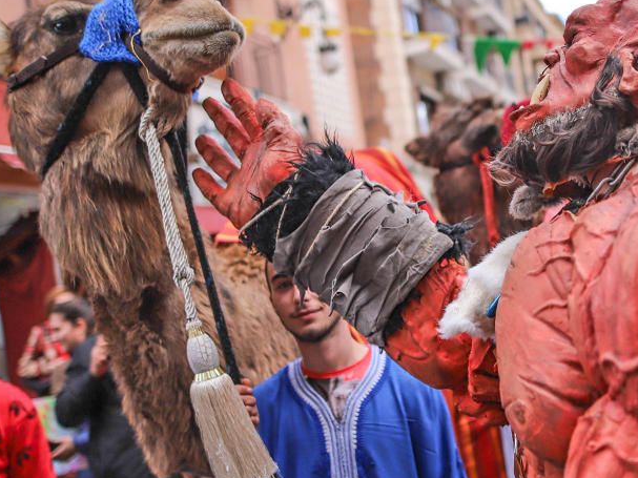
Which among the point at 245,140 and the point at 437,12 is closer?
the point at 245,140

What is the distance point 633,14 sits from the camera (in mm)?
1494

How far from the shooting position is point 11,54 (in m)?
2.79

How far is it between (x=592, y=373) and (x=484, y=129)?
12.2 ft

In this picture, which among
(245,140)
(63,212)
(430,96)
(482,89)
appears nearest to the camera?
(245,140)

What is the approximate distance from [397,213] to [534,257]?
366 millimetres

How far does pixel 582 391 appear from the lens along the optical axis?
47.4 inches

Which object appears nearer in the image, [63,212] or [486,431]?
[63,212]

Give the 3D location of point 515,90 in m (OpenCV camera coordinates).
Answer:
(7.90, -5.96, 33.64)

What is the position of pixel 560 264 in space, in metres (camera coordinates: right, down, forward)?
(0.37, 0.04, 1.28)

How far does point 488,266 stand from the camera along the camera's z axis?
1.46m

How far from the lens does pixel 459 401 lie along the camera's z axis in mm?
1639

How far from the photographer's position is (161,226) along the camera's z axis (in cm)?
253

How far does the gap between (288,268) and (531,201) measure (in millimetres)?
508

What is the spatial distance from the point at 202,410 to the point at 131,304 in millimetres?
557

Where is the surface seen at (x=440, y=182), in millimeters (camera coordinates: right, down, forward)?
(707, -329, 4866)

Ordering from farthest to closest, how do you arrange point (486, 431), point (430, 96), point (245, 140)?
1. point (430, 96)
2. point (486, 431)
3. point (245, 140)

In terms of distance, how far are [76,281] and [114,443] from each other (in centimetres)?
214

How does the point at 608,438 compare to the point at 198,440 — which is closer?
the point at 608,438

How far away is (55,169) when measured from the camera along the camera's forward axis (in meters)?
2.55

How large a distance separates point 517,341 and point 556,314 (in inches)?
3.0

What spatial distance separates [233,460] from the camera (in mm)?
2047

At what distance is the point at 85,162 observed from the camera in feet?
8.12
